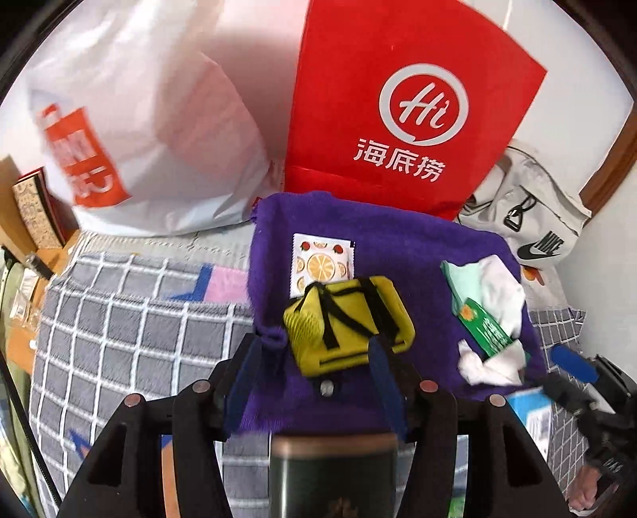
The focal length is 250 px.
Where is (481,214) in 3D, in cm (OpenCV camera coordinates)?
(24.3, -9.1, 28.8)

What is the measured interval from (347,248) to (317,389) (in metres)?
0.141

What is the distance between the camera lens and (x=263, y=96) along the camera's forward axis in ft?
0.739

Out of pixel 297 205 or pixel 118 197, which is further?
pixel 297 205

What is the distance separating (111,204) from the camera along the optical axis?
0.139 m

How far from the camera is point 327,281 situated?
227mm

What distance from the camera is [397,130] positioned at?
0.184 metres

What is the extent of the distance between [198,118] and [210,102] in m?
0.017

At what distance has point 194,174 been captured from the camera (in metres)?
0.160

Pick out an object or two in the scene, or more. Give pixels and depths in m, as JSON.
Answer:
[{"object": "yellow pouch", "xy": [350, 319], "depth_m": 0.200}, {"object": "fruit-print packet", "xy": [319, 263], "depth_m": 0.234}, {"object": "green packet", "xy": [482, 327], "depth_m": 0.224}, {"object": "white glove", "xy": [502, 291], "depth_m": 0.221}]

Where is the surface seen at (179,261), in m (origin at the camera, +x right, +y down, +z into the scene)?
(-0.132, -0.015, 0.213)

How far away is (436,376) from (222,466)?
203 mm

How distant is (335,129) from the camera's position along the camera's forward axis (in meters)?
0.193

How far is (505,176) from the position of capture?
232 millimetres

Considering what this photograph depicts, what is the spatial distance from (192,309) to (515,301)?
33.9 cm

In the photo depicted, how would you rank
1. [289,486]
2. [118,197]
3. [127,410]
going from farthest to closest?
[118,197], [289,486], [127,410]

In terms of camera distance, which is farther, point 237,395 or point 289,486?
point 289,486

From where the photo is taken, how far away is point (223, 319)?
198mm
